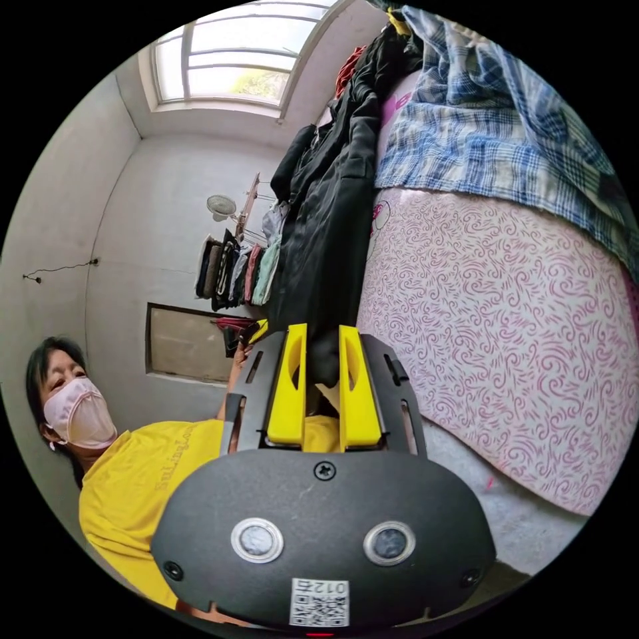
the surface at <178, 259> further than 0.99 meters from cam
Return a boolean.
true

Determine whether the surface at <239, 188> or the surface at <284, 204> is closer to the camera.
the surface at <284, 204>

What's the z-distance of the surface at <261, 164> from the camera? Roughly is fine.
2.1 meters

